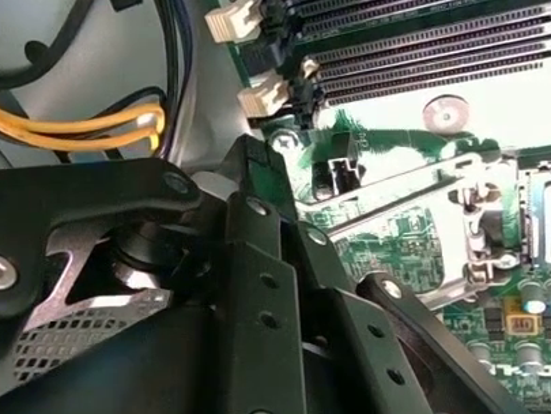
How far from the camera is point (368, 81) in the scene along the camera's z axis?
0.435ft

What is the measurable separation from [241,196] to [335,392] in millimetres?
51

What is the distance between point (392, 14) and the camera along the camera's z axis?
0.121 meters

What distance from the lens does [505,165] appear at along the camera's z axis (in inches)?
5.85

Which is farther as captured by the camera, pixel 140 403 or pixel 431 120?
pixel 431 120

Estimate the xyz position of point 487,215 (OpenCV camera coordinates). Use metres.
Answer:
(0.061, 0.003, 0.162)

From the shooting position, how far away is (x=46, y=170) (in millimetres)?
93

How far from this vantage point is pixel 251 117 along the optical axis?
5.16 inches

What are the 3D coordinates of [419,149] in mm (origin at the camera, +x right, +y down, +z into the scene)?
(39, -16, 152)

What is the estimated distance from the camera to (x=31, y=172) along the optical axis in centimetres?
9.0

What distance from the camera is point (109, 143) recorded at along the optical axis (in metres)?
0.112

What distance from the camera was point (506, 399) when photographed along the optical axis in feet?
0.336

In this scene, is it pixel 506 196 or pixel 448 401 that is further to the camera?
pixel 506 196

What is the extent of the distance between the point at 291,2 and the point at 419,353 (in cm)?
8.0

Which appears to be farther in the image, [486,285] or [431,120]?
[486,285]

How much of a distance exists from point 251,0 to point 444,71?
48 millimetres

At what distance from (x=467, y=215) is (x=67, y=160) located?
13.8cm

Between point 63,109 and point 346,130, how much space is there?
0.313 ft

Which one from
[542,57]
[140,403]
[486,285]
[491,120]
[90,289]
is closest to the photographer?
[140,403]

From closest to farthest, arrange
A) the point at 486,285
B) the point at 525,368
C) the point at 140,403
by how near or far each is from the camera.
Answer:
the point at 140,403, the point at 486,285, the point at 525,368

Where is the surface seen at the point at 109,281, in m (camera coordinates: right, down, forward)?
(-0.033, 0.015, 0.105)

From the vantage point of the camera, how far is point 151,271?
0.358 feet

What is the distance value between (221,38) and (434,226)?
0.091 metres
